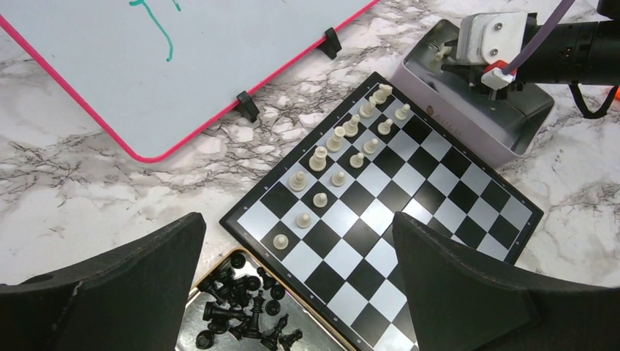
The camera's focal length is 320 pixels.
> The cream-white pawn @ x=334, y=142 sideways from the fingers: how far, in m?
Right 0.034 m.
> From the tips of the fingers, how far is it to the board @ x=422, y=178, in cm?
27.8 cm.
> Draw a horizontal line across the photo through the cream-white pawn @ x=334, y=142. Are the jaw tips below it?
Yes.
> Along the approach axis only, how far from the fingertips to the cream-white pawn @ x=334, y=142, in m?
0.190 m.
